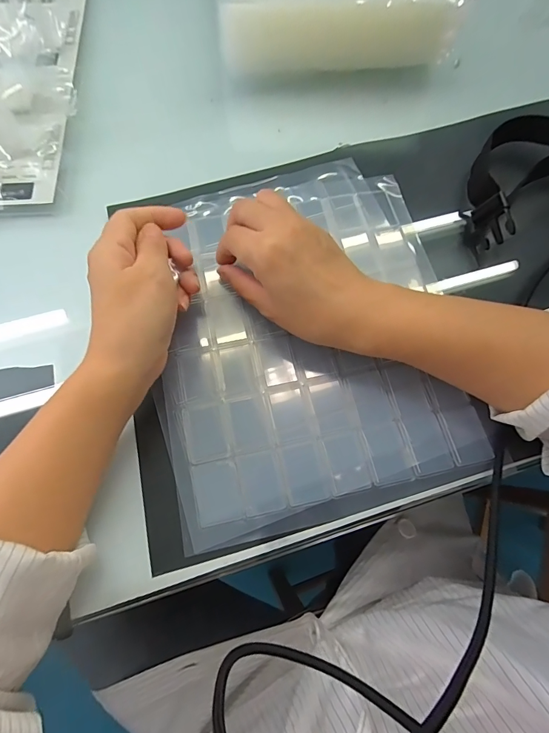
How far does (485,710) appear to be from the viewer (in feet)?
0.637

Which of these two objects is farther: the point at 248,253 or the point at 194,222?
the point at 194,222

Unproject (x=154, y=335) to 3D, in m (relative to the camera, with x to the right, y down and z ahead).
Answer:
(-0.075, -0.019, 0.230)

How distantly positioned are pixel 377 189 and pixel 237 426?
0.847ft

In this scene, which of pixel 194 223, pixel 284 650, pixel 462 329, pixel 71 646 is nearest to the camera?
pixel 284 650

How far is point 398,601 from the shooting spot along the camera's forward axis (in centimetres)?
31.3

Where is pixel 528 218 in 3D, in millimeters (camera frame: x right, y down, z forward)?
(287, -167, 417)

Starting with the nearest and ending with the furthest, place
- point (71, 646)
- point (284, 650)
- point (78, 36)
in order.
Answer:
point (284, 650)
point (71, 646)
point (78, 36)

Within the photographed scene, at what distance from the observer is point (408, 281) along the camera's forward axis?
318 millimetres

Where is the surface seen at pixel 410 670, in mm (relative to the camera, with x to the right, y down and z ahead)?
(88, 196, 239)

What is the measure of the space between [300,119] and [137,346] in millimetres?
379

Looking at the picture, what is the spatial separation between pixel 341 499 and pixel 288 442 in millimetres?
53

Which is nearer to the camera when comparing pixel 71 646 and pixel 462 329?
pixel 462 329

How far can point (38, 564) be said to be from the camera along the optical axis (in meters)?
0.187

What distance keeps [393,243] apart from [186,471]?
0.256 metres

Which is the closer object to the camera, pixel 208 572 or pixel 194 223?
pixel 208 572

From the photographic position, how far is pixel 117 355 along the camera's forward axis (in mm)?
219

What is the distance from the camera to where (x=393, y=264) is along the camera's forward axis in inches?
12.59

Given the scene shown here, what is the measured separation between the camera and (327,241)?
0.256 m

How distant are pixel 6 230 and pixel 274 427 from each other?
304 millimetres

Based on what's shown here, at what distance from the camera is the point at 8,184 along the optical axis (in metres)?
0.340

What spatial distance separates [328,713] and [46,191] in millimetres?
472

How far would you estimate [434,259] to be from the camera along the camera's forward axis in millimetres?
388
